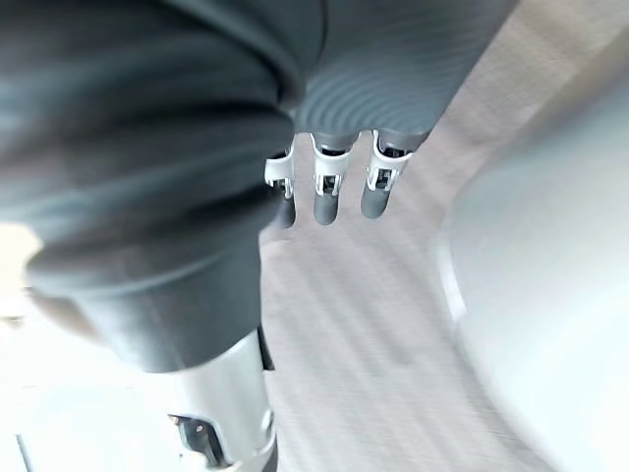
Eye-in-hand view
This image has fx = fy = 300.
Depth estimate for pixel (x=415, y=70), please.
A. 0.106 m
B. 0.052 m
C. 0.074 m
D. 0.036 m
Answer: C
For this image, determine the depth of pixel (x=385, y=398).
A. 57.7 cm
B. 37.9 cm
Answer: A
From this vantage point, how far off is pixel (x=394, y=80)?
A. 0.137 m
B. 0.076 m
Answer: B
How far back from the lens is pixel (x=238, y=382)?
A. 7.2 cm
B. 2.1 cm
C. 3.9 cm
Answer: A
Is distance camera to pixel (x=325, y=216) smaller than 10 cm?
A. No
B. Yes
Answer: A
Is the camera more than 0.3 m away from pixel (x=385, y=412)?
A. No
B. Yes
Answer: B
